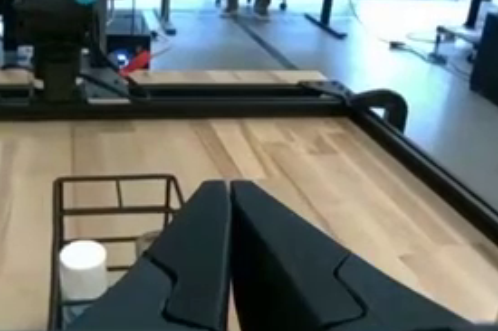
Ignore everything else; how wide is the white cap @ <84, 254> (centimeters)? 2.1cm
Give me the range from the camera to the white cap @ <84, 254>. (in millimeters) 281mm
